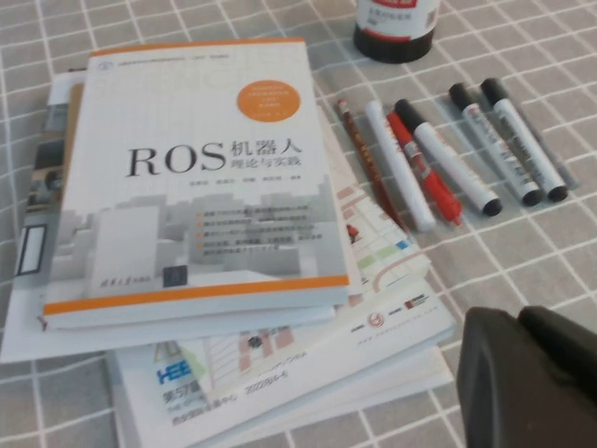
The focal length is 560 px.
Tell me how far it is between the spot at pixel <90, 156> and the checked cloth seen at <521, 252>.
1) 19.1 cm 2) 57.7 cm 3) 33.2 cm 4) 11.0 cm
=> 3) 33.2 cm
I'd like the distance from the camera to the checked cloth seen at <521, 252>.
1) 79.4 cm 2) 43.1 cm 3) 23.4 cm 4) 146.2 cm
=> 2) 43.1 cm
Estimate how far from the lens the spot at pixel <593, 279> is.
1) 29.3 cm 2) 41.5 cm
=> 2) 41.5 cm
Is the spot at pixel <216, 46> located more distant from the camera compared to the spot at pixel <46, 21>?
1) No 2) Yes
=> 1) No
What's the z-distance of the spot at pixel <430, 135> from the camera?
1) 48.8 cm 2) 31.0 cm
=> 1) 48.8 cm
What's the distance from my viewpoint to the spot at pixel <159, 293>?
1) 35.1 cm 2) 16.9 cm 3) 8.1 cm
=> 1) 35.1 cm
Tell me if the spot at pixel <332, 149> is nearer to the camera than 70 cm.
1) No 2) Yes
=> 2) Yes
